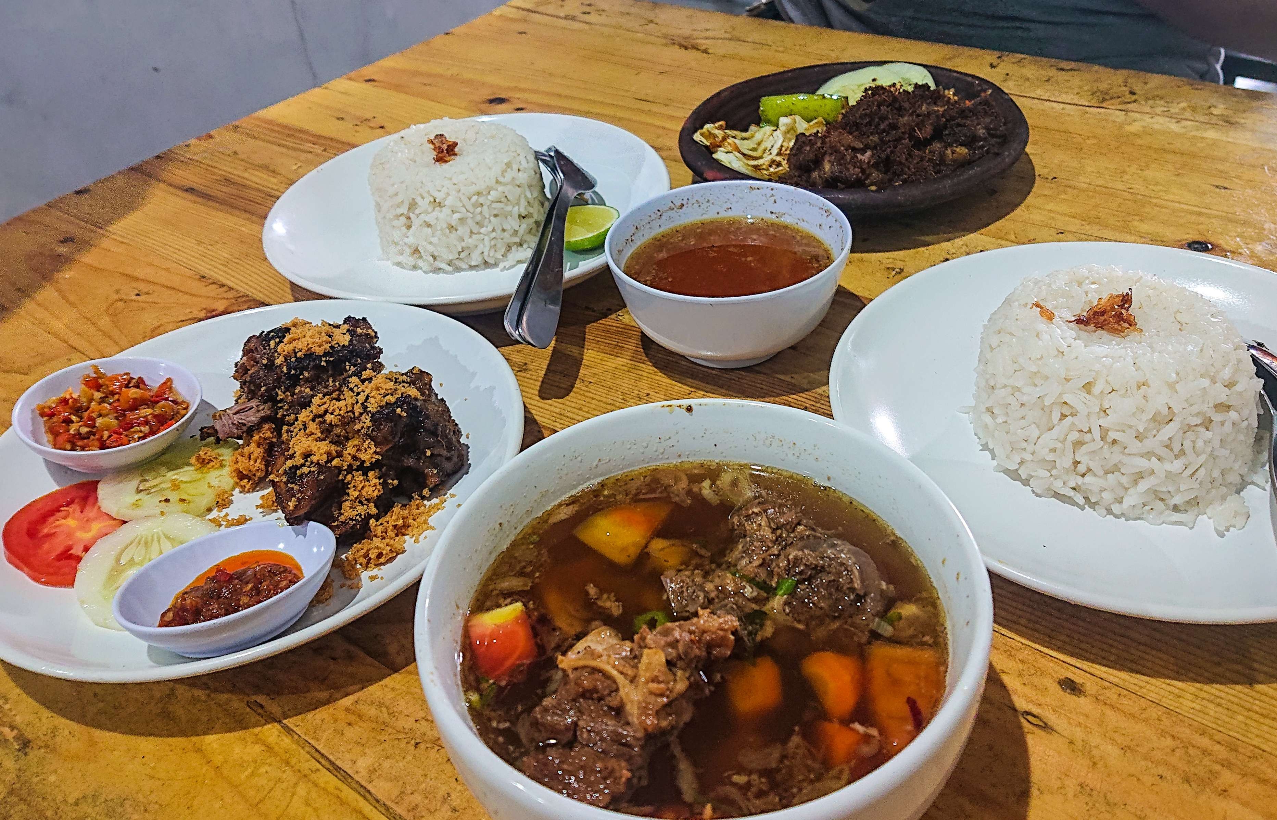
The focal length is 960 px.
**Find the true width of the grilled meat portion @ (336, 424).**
approx. 9.5 centimeters

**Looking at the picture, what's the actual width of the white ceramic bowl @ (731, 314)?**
approx. 10.3 centimeters

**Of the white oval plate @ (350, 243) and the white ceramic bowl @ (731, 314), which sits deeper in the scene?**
the white oval plate

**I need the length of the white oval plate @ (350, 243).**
approx. 24.0 centimeters

